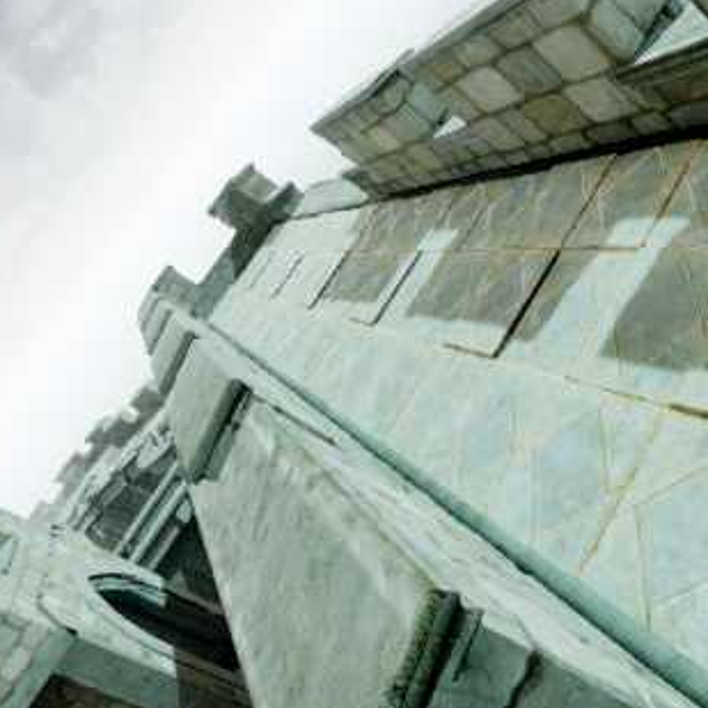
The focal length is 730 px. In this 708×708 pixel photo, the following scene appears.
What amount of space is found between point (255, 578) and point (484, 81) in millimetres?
4174

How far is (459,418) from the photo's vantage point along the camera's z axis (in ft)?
15.8

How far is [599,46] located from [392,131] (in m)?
3.56

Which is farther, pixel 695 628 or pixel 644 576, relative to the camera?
pixel 644 576

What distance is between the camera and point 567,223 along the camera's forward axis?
504 cm

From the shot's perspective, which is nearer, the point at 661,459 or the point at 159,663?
the point at 661,459

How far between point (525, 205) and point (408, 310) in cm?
153

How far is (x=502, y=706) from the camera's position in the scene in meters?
1.71

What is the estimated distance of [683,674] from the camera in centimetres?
249

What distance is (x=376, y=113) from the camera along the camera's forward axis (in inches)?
287

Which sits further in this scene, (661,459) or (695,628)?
(661,459)

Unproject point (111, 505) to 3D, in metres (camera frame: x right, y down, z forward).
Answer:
(-13.62, 8.42, 45.86)

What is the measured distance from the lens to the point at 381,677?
5.39 feet

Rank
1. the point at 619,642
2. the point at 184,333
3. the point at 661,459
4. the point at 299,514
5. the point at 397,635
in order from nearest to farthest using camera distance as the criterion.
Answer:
the point at 397,635
the point at 299,514
the point at 619,642
the point at 661,459
the point at 184,333

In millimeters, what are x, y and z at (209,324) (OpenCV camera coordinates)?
(-2844, -700, 15584)

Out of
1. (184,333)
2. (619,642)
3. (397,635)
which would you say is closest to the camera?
(397,635)

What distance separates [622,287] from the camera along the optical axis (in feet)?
13.4

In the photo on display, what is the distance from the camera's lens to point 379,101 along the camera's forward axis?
23.1ft

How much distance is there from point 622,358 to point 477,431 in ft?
3.67

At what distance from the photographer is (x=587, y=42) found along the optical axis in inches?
164

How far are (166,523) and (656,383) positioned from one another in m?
27.2

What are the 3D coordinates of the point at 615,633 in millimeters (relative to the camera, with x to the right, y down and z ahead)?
(1019, 1063, 2824)

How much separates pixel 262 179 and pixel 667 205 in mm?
13142
